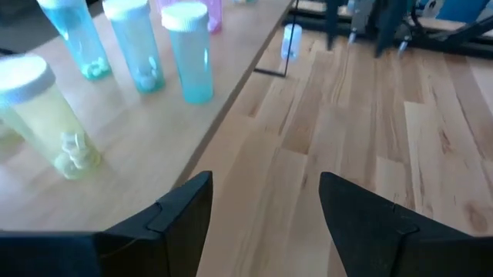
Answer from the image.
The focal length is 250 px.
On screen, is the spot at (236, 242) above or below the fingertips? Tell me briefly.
The spot at (236, 242) appears below the fingertips in the picture.
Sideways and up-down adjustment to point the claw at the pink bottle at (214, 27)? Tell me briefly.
Move 45 mm left and 77 mm up to align with the pink bottle at (214, 27).
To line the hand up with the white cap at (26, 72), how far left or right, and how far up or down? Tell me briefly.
99 mm left and 47 mm up, roughly.
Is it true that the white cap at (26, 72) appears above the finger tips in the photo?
Yes.
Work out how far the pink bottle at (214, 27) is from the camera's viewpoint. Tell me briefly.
252 mm.
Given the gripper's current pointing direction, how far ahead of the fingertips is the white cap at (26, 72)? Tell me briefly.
5 mm forward.
